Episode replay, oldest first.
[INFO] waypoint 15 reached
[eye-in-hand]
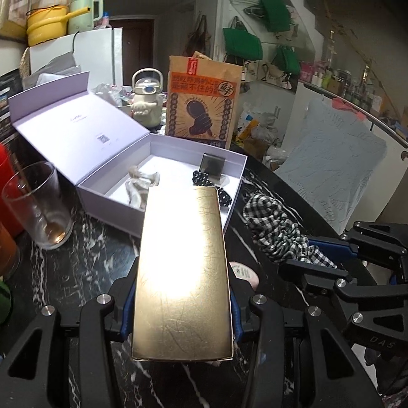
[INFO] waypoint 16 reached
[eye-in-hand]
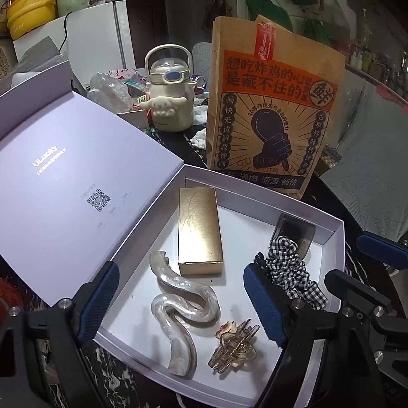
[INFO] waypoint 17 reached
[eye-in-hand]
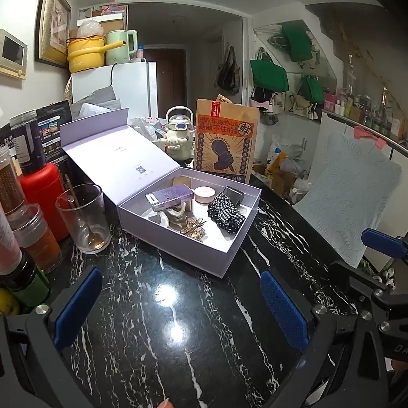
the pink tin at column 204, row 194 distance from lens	447 mm
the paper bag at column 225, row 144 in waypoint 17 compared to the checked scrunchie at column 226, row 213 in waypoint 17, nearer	the checked scrunchie
